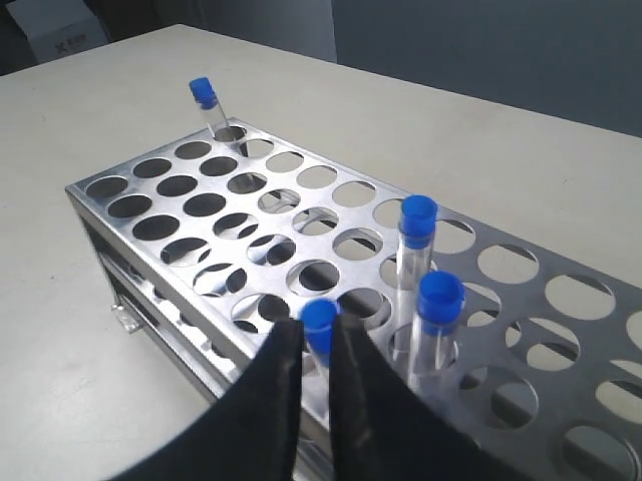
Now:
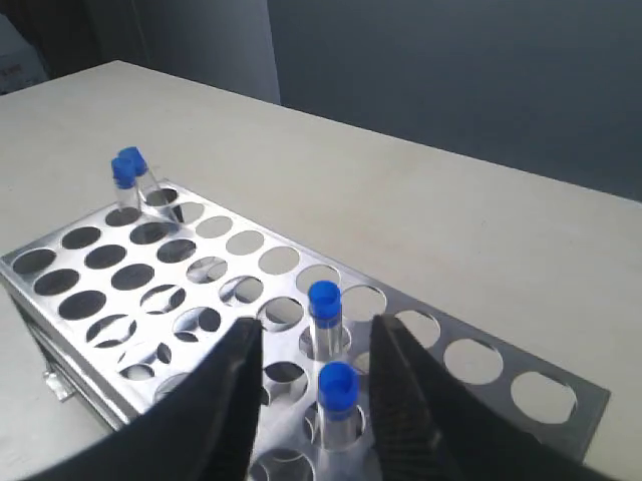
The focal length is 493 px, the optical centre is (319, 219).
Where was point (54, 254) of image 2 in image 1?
[126, 181]
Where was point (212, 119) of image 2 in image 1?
[272, 77]
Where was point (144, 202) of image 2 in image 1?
[213, 138]
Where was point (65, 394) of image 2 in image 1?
[133, 326]
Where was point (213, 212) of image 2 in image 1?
[282, 149]
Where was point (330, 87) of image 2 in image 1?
[389, 53]
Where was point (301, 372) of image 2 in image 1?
[383, 299]
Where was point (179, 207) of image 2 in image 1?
[245, 145]
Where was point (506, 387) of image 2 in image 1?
[620, 323]
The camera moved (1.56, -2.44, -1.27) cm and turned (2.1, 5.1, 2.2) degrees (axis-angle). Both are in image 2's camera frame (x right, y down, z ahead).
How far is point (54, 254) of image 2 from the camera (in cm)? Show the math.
Match in image 1: (126, 181)
Lens distortion: small
Without the rotation = (126, 181) rotated by (-2.1, -5.1, -2.2) degrees = (73, 207)
Parallax in y = 207 - 254 = -47 px
Pixels from centre = 207 - 219 = -12 px
Depth = (focal length * move down - pixels from centre * move ahead) / parallax = (493 * (-2.44) - (-12) * (-1.27)) / (-47) = (-1202.92 - 15.24) / (-47) = -1218.16 / (-47) = 25.9 cm
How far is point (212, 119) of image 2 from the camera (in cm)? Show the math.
Match in image 1: (272, 77)
Lens distortion: small
Without the rotation = (272, 77) rotated by (-2.1, -5.1, -2.2) degrees = (223, 97)
Parallax in y = 97 - 119 = -22 px
Pixels from centre = 97 - 219 = -122 px
Depth = (focal length * move down - pixels from centre * move ahead) / parallax = (493 * (-2.44) - (-122) * (-1.27)) / (-22) = (-1202.92 - 154.94) / (-22) = -1357.86 / (-22) = 61.7 cm
